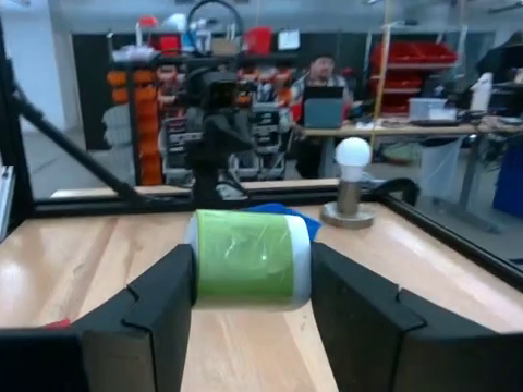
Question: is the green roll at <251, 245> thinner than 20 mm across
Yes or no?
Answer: No

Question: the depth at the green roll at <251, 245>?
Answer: 9.5 cm.

